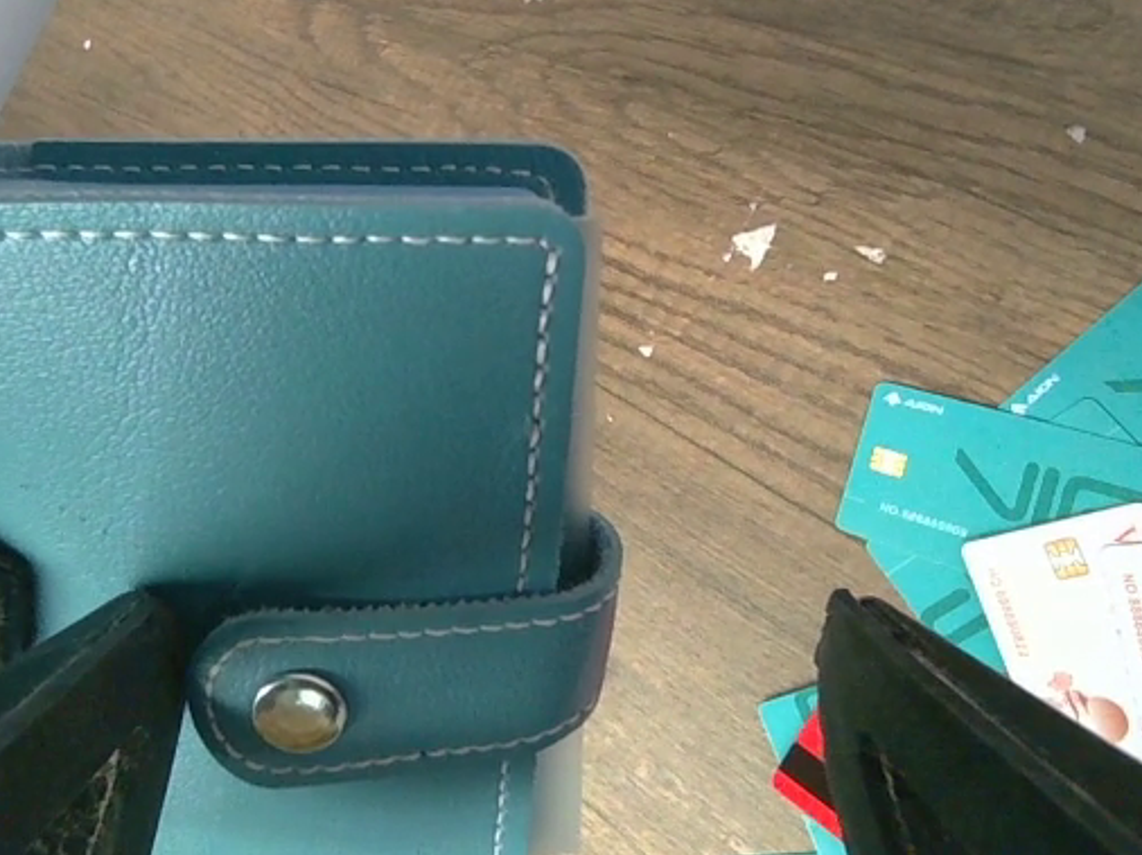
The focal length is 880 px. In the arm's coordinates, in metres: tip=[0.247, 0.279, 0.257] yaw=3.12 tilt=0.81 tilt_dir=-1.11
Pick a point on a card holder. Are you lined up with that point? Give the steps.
Card holder: pixel (262, 386)
Spot straight below the gripper: (502, 649)
Offset right in the image ≈ -0.011 m
Offset up in the image ≈ 0.025 m
Image right, in the arm's axes = (cos(yaw), sin(yaw)) = (cos(3.12), sin(3.12)) = (-1.000, 0.022)
Image up, in the arm's axes = (-sin(yaw), cos(yaw)) = (-0.022, -1.000)
Move = offset right * image right + offset up * image up = -0.011 * (-1.000, 0.022) + 0.025 * (-0.022, -1.000) = (0.010, -0.025) m
New position = tip + move = (0.247, 0.279) + (0.010, -0.025) = (0.257, 0.254) m
Length of the move = sqrt(0.010^2 + (-0.025)^2) = 0.027 m
Lined up (within 0.02 m)? 0.027 >= 0.02, so no
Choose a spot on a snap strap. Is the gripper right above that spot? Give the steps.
Snap strap: pixel (303, 698)
Spot straight below the gripper: (502, 649)
Offset right in the image ≈ -0.017 m
Offset up in the image ≈ -0.004 m
Image right, in the arm's axes = (cos(yaw), sin(yaw)) = (cos(3.12), sin(3.12)) = (-1.000, 0.022)
Image up, in the arm's axes = (-sin(yaw), cos(yaw)) = (-0.022, -1.000)
Move = offset right * image right + offset up * image up = -0.017 * (-1.000, 0.022) + (-0.004) * (-0.022, -1.000) = (0.017, 0.004) m
New position = tip + move = (0.247, 0.279) + (0.017, 0.004) = (0.264, 0.283) m
Length of the move = sqrt(0.017^2 + 0.004^2) = 0.017 m
Lined up (within 0.02 m)? 0.017 < 0.02, so yes
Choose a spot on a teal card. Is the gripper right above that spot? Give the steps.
Teal card: pixel (946, 472)
Spot straight below the gripper: (502, 649)
Offset right in the image ≈ 0.048 m
Offset up in the image ≈ 0.039 m
Image right, in the arm's axes = (cos(yaw), sin(yaw)) = (cos(3.12), sin(3.12)) = (-1.000, 0.022)
Image up, in the arm's axes = (-sin(yaw), cos(yaw)) = (-0.022, -1.000)
Move = offset right * image right + offset up * image up = 0.048 * (-1.000, 0.022) + 0.039 * (-0.022, -1.000) = (-0.049, -0.038) m
New position = tip + move = (0.247, 0.279) + (-0.049, -0.038) = (0.198, 0.241) m
Length of the move = sqrt((-0.049)^2 + (-0.038)^2) = 0.062 m
Lined up (within 0.02 m)? 0.062 >= 0.02, so no
